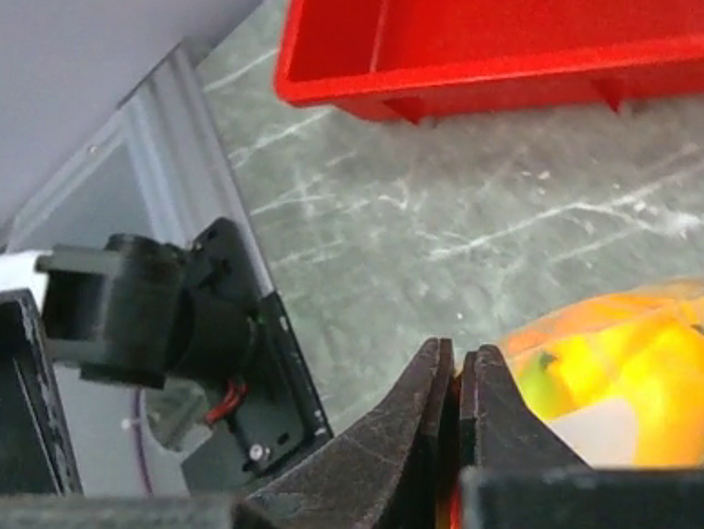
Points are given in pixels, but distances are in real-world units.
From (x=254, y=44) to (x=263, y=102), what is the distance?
61mm

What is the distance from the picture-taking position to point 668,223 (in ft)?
1.37

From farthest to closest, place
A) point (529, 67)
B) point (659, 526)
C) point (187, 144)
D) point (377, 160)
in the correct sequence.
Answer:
point (187, 144), point (377, 160), point (529, 67), point (659, 526)

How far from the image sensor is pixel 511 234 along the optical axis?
1.576 ft

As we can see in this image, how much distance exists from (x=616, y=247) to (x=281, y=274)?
0.844 feet

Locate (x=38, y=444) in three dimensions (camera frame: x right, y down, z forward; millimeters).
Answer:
(-73, 43, 202)

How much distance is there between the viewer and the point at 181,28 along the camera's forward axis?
0.73 meters

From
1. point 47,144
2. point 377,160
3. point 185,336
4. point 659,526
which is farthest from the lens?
point 47,144

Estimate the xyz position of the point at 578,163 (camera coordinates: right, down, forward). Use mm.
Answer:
(138, -62, 464)

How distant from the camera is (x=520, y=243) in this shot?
475 millimetres

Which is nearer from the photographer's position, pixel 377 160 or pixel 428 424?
pixel 428 424

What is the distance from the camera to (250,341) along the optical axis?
570 millimetres

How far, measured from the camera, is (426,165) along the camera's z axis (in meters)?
0.54

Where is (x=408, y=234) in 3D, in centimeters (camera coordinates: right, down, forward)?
(3.9, -2.0, 53.1)

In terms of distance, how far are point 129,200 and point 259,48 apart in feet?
0.58

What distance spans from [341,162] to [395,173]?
0.174ft

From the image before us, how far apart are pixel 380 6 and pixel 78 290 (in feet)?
0.95

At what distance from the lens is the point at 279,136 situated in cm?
63.3

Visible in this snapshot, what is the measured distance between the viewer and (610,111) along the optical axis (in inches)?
18.01

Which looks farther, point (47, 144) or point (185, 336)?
point (47, 144)

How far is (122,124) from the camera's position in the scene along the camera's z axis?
2.494 ft

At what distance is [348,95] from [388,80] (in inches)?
1.20

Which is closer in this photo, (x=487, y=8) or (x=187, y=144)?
(x=487, y=8)
